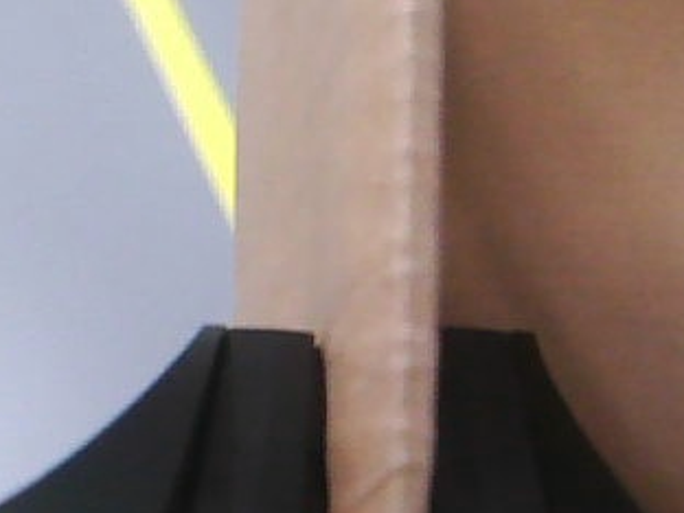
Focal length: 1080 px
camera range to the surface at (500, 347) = 11.0 centimetres
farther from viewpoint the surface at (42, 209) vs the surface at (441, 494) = the surface at (42, 209)
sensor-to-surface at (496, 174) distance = 34.2 centimetres
